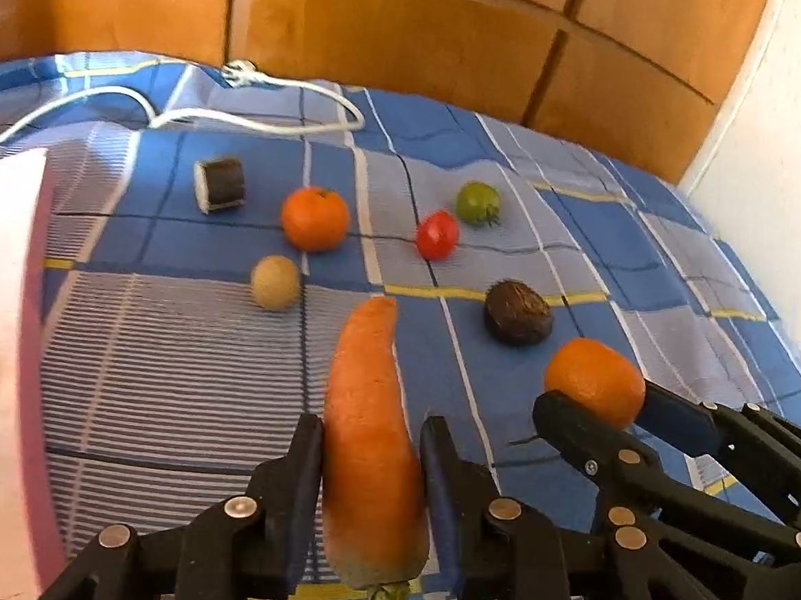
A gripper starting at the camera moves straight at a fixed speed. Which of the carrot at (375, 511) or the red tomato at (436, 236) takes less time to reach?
the carrot
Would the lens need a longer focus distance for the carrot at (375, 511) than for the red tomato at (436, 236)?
no
